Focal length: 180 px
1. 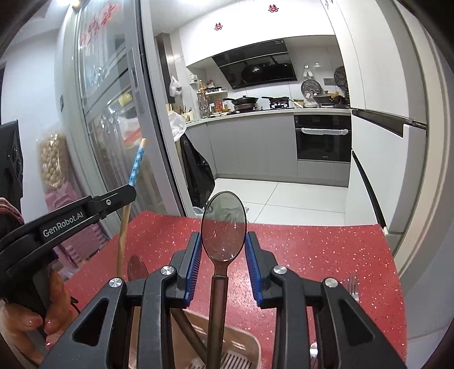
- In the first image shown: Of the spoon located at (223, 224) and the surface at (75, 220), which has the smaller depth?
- The surface at (75, 220).
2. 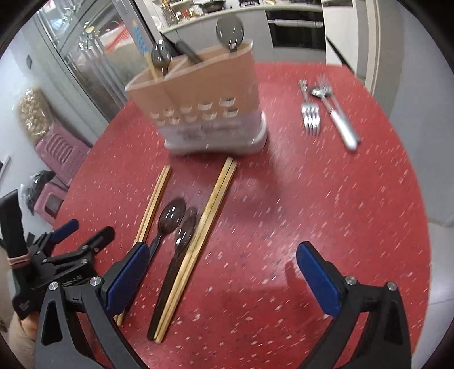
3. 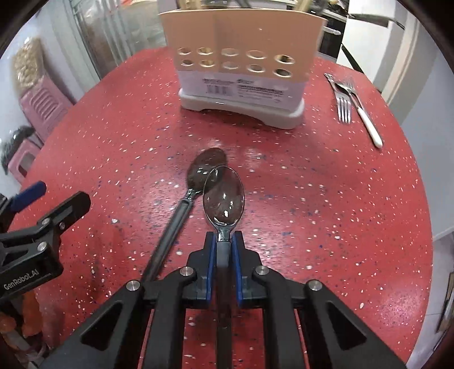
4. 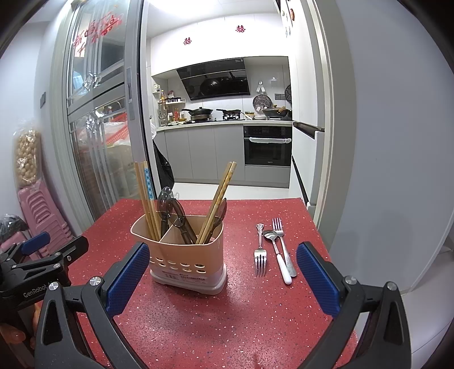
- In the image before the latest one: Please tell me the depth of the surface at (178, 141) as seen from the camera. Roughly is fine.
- About 0.17 metres.
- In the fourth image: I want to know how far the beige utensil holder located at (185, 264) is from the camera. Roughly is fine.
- About 0.26 metres.
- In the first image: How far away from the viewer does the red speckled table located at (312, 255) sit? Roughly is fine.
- About 0.30 metres.
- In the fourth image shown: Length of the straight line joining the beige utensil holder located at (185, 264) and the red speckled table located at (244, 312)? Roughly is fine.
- About 0.13 metres.
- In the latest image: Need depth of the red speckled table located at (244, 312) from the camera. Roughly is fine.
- About 0.25 metres.
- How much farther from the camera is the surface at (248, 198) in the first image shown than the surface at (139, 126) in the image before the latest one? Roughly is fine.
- 1.50 metres.
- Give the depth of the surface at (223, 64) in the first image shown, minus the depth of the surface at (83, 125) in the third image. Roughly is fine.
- 1.51 metres.
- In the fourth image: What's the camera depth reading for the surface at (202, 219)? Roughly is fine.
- About 0.30 metres.
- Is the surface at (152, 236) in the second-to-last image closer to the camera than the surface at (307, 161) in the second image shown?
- Yep.
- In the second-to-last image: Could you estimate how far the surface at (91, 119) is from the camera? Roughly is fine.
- About 0.22 metres.
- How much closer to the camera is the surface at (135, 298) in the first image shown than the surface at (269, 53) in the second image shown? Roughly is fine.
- 1.25 metres.
